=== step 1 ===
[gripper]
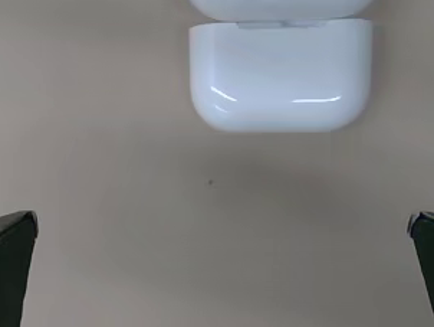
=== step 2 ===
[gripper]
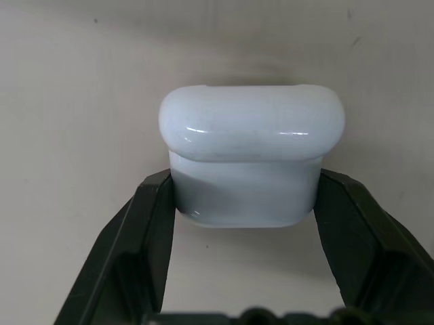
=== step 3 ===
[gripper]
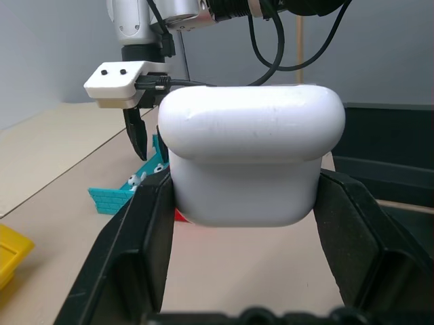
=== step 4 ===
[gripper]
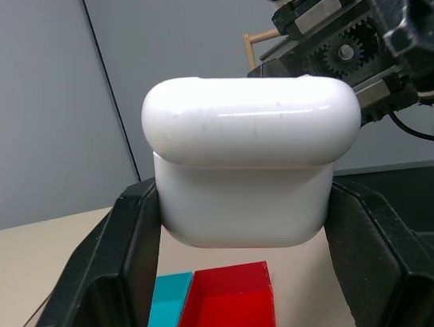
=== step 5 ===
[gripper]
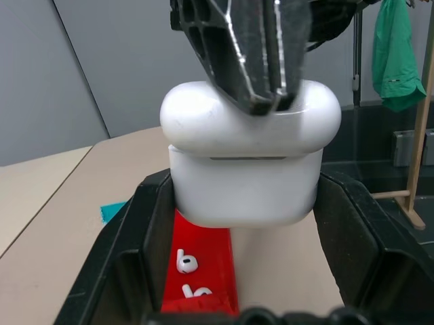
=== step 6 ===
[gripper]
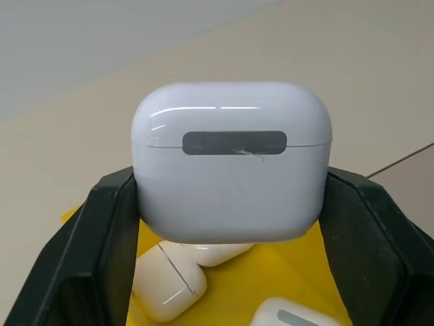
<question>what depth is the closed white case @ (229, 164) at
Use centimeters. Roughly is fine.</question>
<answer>8</answer>
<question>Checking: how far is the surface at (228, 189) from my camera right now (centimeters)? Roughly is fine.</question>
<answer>9</answer>
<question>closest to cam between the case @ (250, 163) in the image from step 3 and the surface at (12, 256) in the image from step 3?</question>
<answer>case @ (250, 163) in the image from step 3</answer>
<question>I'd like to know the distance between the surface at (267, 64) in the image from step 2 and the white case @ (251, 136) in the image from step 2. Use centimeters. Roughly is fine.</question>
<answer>3</answer>
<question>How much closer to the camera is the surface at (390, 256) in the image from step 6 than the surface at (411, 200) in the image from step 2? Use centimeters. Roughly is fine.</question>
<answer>3</answer>
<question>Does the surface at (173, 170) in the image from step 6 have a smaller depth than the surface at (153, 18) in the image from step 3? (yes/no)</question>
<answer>Yes</answer>
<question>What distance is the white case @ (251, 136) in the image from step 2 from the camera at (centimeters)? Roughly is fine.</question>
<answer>7</answer>
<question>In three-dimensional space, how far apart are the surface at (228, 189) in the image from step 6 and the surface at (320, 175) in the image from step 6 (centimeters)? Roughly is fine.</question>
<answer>2</answer>
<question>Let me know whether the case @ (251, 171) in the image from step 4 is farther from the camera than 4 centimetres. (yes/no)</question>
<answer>Yes</answer>
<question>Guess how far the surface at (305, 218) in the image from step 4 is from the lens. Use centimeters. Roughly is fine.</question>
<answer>8</answer>
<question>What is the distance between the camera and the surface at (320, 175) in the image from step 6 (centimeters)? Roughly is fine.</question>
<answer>9</answer>
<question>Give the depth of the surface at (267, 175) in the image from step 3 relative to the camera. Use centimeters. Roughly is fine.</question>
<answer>8</answer>
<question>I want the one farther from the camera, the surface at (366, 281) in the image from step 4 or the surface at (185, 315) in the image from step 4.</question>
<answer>surface at (185, 315) in the image from step 4</answer>
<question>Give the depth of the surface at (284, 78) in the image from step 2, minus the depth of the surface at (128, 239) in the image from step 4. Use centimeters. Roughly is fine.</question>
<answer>2</answer>
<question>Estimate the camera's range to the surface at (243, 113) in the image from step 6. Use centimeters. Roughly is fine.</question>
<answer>8</answer>
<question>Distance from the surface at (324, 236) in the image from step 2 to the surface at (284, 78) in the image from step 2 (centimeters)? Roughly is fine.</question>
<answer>5</answer>
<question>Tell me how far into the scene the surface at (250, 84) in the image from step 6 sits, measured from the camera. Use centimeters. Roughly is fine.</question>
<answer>9</answer>
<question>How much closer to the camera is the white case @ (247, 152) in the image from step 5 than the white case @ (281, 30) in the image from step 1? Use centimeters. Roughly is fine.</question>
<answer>8</answer>
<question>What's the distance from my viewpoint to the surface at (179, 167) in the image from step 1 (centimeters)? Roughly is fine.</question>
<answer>17</answer>
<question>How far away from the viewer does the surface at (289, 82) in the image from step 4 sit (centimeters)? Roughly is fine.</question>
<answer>7</answer>
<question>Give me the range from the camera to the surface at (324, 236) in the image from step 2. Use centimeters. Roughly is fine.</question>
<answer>8</answer>
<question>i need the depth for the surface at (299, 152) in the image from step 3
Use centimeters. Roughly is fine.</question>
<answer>7</answer>
